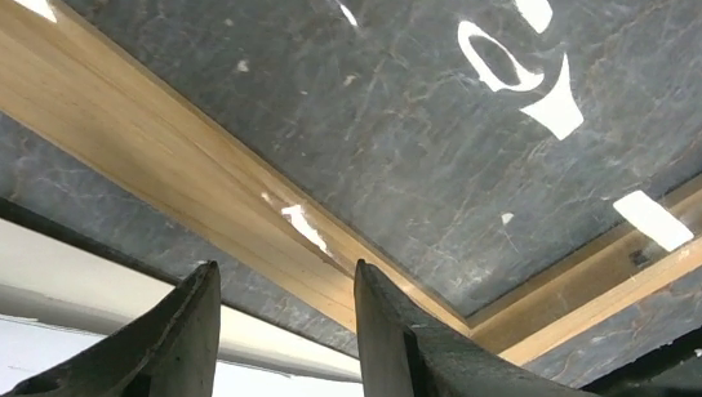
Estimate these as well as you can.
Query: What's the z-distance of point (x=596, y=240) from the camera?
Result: Approximately 19.6 centimetres.
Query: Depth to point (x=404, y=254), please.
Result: Approximately 18.0 centimetres.
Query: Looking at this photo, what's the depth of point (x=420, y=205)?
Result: Approximately 16.9 centimetres.
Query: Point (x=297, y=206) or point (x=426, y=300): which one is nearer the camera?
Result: Point (x=297, y=206).
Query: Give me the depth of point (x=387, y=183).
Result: Approximately 16.1 centimetres.
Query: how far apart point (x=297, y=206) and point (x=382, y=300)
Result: Approximately 5.1 centimetres.
